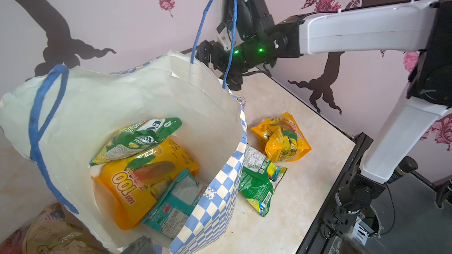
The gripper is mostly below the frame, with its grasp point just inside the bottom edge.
| remaining stroke from the gripper tips to the teal packet at x=166, y=218 | 227 millimetres |
| sideways offset of the teal packet at x=166, y=218 from fingertips | left by 159 millimetres |
